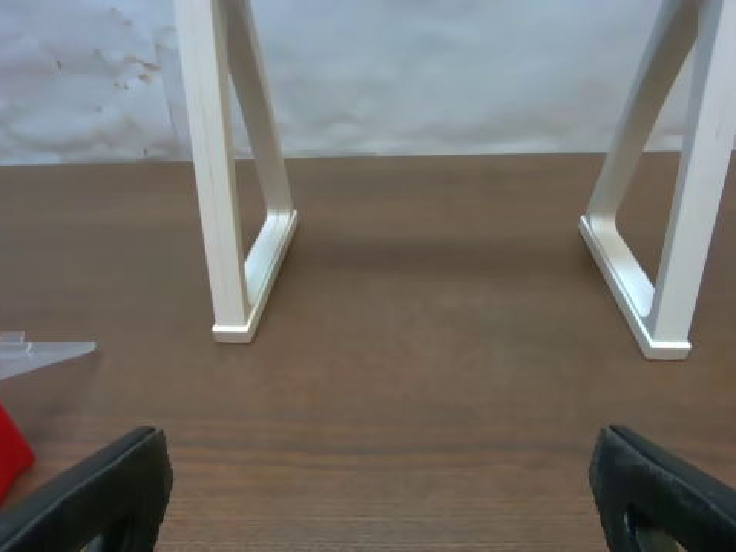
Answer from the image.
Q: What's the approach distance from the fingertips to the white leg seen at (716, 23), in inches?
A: Approx. 8.0 inches.
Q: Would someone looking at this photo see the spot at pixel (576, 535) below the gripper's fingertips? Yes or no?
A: Yes.
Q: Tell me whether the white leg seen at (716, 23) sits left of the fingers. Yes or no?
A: No
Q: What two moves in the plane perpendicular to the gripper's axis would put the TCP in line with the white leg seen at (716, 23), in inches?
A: 6.3 inches to the right, then 2.7 inches up.
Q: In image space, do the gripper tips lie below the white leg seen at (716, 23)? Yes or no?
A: Yes.
